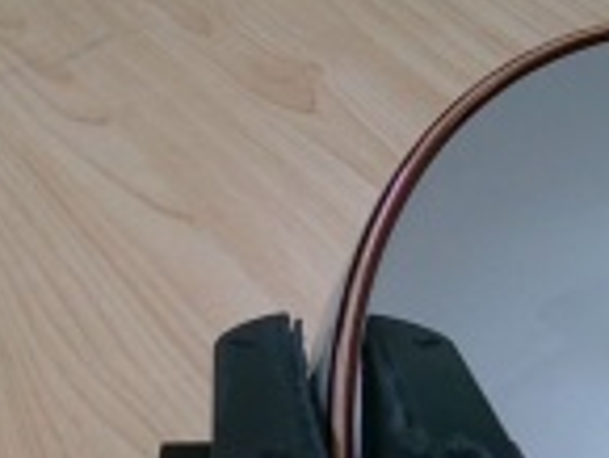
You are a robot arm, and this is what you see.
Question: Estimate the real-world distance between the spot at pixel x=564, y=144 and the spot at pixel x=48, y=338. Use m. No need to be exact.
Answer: 0.17 metres

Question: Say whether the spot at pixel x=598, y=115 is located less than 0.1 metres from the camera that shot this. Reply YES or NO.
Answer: NO

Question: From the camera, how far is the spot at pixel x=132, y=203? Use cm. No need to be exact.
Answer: 31 centimetres

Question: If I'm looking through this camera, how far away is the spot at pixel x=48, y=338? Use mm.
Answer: 273 millimetres

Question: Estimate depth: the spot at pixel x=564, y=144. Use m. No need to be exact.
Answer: 0.16 metres

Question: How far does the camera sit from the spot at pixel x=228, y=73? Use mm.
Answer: 356 millimetres

